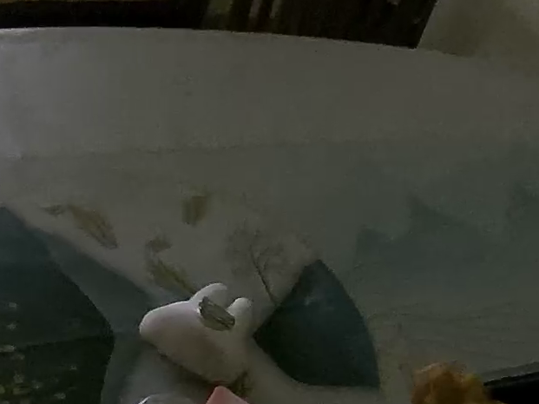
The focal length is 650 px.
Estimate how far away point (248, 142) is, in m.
0.470
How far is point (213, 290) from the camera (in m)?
0.337
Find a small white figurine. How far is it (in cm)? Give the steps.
Location: (196, 332)
Edge pixels: (167, 305), (247, 351)
Span in pixels = sqrt((247 - 167)^2 + (351 - 305)^2) = 92 px
True span: about 4.5 cm
Depth = focal length * true span / span in pixels = 650 * 4.5 / 92 = 31.8 cm
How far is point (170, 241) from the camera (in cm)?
37.8
